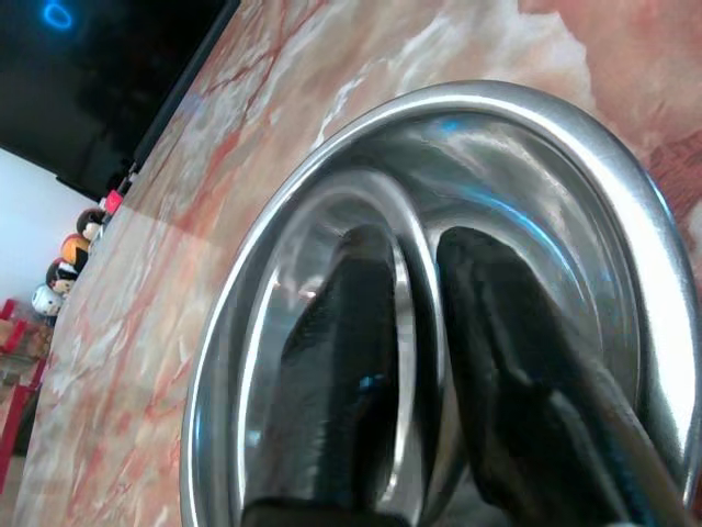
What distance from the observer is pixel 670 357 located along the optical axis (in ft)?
0.232

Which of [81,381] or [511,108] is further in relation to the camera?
[81,381]

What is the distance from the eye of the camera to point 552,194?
0.366 ft

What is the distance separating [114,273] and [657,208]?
60.3cm

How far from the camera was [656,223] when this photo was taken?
8.0cm

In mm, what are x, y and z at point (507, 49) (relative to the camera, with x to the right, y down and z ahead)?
(68, -91, 195)

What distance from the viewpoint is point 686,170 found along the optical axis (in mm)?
114

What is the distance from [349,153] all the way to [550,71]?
8.4cm

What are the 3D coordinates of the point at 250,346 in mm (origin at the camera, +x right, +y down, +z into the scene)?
(-43, 38, 190)

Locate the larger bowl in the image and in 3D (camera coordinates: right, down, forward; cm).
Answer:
(570,165), at (4.9, -2.1, 10.0)

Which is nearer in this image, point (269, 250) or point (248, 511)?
point (248, 511)

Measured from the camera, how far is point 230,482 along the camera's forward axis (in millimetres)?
163

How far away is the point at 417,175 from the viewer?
5.84 inches

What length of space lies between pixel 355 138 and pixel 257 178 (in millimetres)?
193

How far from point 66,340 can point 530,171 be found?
675mm

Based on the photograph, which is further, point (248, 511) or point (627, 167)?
point (627, 167)

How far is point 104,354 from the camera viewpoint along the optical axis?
450 mm

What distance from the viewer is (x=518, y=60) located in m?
0.186
